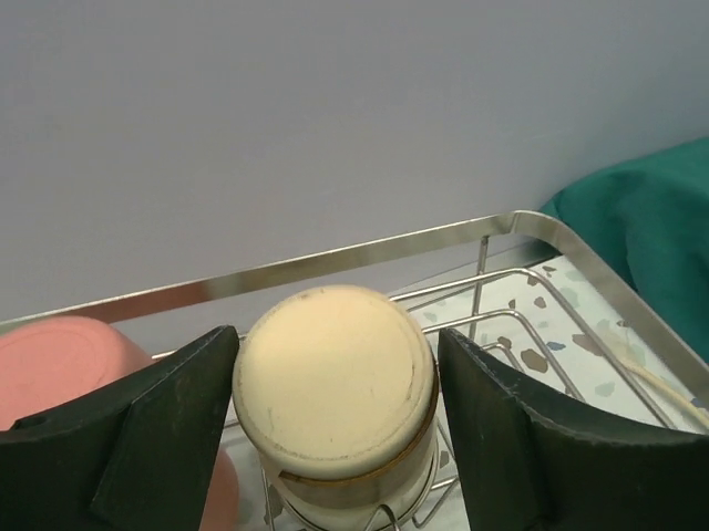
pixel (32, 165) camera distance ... 18.7 cm.
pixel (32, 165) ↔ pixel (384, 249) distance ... 15.9 cm.
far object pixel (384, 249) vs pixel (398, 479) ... Pixel (384, 249).
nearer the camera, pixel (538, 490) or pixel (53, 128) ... Pixel (538, 490).
